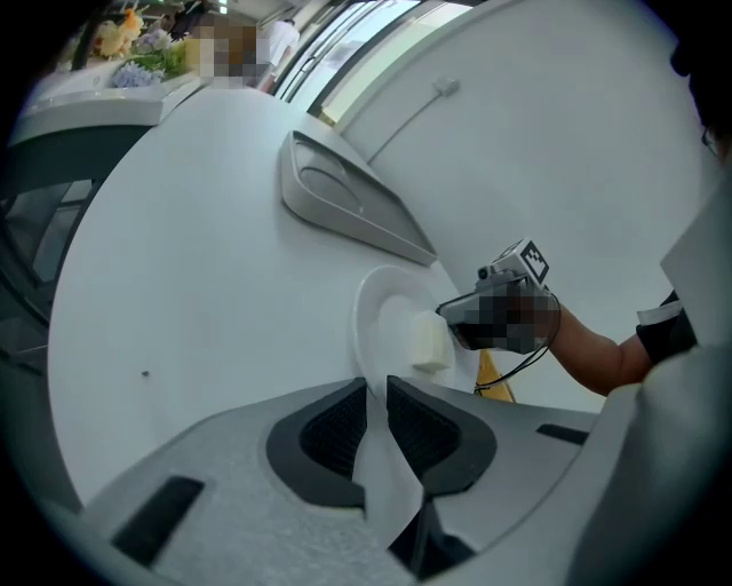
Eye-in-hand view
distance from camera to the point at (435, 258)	34.5 centimeters
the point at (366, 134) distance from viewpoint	66.3 centimeters
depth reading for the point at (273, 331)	9.5 centimeters
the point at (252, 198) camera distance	13.0 centimeters
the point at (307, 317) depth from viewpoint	11.5 centimeters
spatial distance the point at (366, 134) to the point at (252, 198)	87.2 centimeters
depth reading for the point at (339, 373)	11.0 centimeters
